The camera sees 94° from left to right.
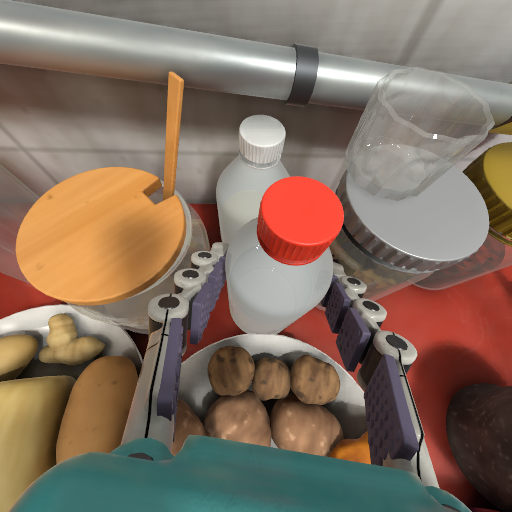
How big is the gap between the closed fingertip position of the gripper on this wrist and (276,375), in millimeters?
84

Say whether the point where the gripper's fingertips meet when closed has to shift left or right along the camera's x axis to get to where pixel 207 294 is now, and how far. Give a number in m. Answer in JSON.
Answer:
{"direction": "left", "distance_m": 0.034}

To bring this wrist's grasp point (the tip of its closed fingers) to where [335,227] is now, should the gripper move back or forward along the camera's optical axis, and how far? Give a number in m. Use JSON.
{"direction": "back", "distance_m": 0.061}

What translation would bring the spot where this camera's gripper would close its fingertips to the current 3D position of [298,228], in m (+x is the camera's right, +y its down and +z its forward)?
(0.003, -0.024, -0.062)

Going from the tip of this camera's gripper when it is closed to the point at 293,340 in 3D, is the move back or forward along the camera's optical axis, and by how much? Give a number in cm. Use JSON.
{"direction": "forward", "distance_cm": 5.1}

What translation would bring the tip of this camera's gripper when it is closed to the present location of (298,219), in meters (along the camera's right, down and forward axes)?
(0.004, -0.028, -0.060)

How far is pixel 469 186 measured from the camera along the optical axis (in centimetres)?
14.2

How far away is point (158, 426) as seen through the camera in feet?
0.19

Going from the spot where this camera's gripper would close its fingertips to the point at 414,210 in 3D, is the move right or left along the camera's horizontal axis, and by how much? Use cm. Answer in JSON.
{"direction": "right", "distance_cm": 7.6}

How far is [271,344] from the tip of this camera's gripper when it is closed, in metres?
0.08

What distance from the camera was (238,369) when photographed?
172mm

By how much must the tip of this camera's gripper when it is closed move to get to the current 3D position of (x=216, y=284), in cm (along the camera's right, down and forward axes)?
(-3.2, 0.0, -2.8)

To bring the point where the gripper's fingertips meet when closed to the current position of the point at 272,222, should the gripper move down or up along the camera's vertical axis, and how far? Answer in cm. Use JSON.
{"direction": "up", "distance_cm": 2.7}

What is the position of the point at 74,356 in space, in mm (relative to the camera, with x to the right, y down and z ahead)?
(-146, 81, 189)

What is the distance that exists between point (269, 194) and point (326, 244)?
0.096 ft

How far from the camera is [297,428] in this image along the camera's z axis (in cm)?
16.2

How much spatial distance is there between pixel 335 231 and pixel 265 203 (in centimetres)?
2.8

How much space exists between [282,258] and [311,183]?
0.108 ft

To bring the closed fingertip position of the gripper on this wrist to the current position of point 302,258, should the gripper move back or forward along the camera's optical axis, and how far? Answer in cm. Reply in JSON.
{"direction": "back", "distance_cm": 5.5}

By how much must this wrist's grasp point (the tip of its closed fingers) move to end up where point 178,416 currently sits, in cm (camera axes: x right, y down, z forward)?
(-6.3, 9.1, 0.6)
